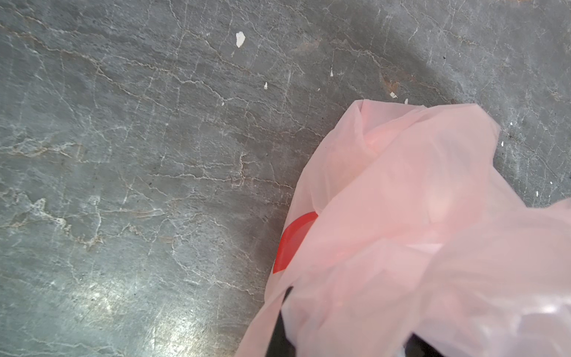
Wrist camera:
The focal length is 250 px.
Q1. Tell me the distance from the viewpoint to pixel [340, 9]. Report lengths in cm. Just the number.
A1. 18.8

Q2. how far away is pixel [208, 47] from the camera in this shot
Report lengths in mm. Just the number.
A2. 166

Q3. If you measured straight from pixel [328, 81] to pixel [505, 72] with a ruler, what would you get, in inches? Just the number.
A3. 8.0

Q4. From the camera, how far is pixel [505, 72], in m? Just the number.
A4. 0.235

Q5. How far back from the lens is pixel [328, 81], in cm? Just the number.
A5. 18.8

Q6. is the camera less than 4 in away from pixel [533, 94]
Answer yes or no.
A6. no

